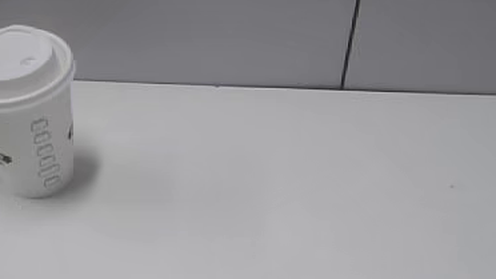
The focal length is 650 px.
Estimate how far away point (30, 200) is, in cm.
52.2
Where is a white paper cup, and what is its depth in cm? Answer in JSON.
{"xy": [16, 110], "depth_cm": 44.3}
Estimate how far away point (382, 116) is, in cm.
60.6
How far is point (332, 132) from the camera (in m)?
0.589
